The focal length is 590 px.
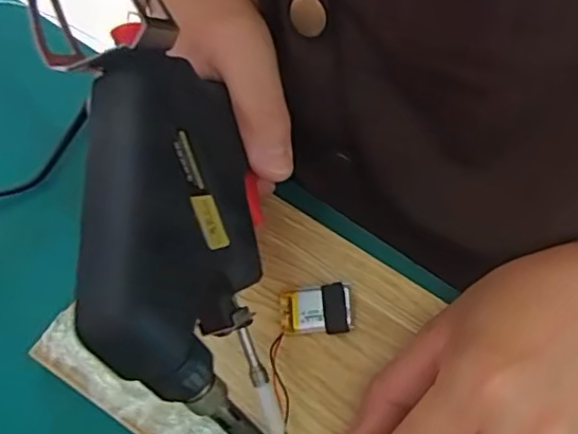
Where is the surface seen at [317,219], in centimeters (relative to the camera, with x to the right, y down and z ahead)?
(1.6, 0.2, 28.7)

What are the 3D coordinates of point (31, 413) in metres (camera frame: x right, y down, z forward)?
(-0.111, 0.090, 0.290)

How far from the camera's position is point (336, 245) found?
278 mm

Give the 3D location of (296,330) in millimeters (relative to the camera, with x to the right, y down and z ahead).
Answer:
(5, 50, 260)

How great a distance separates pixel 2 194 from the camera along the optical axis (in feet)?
1.07

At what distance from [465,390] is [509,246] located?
9.2cm

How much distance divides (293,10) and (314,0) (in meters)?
0.01

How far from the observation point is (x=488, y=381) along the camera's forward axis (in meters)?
0.17

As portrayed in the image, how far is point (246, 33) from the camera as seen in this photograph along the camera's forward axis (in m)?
0.25

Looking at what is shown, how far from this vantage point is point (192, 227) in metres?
0.20

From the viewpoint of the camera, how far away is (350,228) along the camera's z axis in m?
0.28

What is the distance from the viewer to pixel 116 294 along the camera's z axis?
17.0cm

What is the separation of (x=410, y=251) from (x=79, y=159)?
0.560ft

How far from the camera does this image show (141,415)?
0.859 ft

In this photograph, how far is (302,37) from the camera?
27.0 cm
